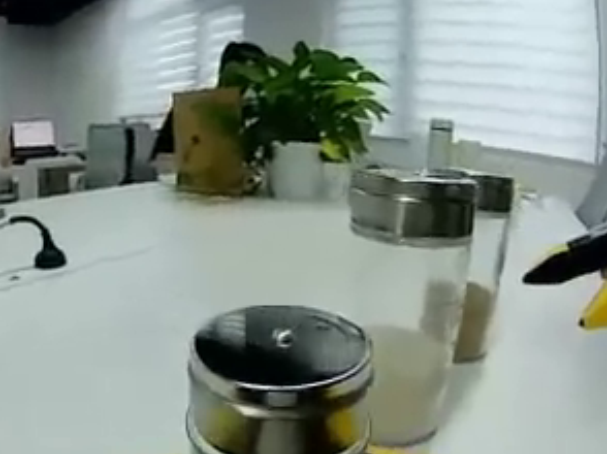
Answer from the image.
(1) the metal lid seen at x=399, y=205 how wide
Roughly is fine.
Solution: Somewhere near 28 millimeters.
(2) Which is at a greater distance from the camera, the green plant seen at x=312, y=95 or the metal lid seen at x=399, y=205?
Solution: My answer is the green plant.
